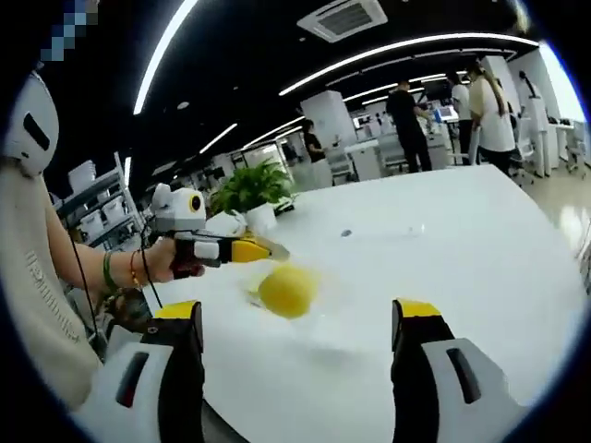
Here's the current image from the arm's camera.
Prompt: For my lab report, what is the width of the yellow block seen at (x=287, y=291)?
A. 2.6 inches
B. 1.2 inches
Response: A.

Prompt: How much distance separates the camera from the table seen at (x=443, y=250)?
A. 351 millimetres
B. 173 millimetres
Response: A.

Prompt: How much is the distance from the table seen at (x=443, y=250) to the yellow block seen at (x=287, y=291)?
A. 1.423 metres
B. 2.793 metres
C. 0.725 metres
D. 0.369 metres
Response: D.

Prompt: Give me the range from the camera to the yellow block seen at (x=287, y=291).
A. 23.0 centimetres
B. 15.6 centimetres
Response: A.

